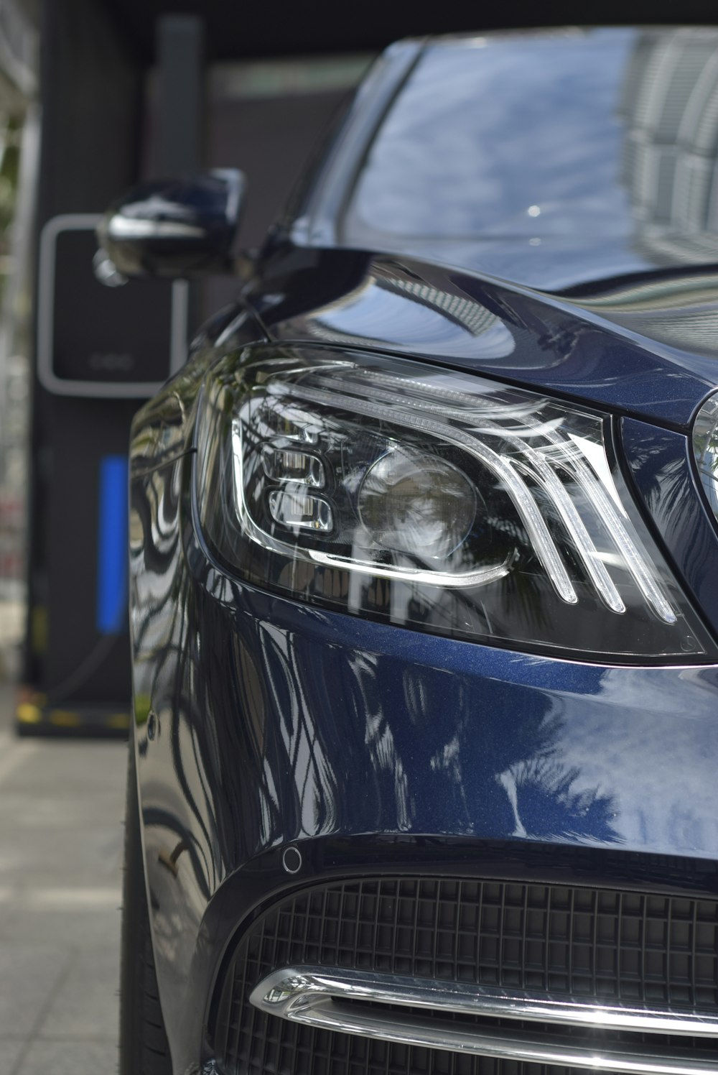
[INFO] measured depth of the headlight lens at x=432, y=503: 1.77 m
